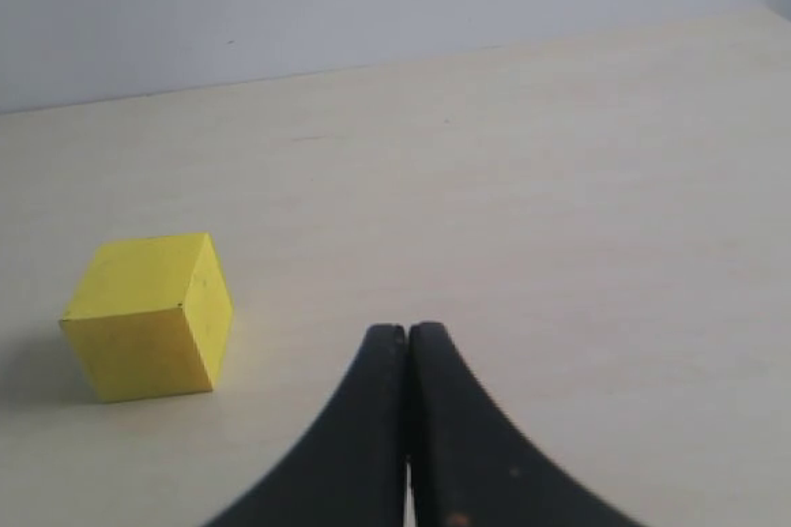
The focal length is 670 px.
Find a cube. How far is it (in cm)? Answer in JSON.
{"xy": [149, 316], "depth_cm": 30.7}
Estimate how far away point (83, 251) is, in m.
0.45
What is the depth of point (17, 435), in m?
0.32
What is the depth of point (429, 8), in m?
0.64
